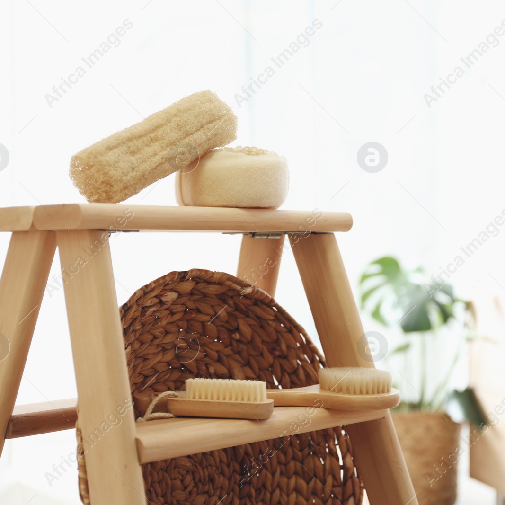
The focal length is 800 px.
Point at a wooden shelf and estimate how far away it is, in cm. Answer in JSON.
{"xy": [190, 429], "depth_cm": 71.3}
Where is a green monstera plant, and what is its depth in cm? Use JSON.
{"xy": [422, 324], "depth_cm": 166.8}
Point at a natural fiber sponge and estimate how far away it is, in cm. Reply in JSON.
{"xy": [153, 148], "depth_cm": 76.5}
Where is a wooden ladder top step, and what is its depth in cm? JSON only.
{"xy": [164, 219], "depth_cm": 72.8}
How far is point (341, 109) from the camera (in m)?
1.746
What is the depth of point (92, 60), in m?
1.447
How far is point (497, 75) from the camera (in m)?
1.898
